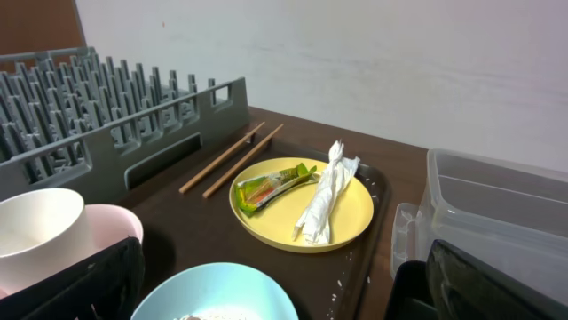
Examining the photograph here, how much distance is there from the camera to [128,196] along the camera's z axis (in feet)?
1.240

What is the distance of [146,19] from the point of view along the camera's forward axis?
2.470 ft

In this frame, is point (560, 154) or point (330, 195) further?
point (560, 154)

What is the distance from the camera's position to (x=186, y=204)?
0.375 m

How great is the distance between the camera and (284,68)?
635 mm

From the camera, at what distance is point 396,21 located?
1.655ft

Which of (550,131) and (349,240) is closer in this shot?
(349,240)

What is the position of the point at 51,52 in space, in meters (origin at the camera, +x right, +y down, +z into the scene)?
(-0.541, -0.249, 0.673)

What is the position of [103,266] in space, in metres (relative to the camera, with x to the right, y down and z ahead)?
(-0.047, 0.028, 0.075)

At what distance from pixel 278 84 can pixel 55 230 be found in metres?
0.498

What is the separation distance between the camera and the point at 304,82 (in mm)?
626

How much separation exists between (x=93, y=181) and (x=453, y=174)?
428 mm

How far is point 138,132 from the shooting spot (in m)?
0.387

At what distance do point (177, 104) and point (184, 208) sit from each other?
166 mm

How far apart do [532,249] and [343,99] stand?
433 mm

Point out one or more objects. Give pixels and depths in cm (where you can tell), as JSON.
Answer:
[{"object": "clear tub", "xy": [496, 213]}, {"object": "plate", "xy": [302, 204]}, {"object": "blue bowl", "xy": [223, 293], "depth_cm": 23.9}]

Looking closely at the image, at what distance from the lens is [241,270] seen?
0.779 feet

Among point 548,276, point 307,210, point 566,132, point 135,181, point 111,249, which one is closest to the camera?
point 111,249
